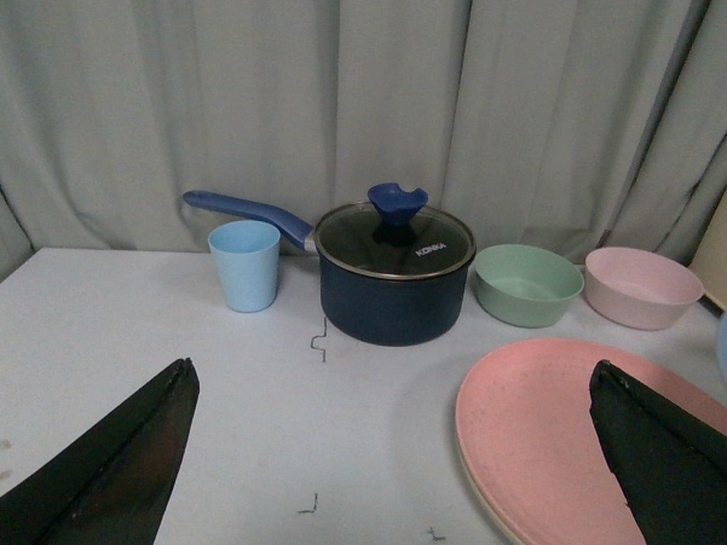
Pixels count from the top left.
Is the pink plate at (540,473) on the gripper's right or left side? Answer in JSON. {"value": "right"}
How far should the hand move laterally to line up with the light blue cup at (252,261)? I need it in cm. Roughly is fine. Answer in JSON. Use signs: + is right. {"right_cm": -10}
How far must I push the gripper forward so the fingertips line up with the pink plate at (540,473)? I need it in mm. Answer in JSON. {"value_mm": 154}
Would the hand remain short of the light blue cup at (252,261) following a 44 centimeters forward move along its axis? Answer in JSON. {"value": false}
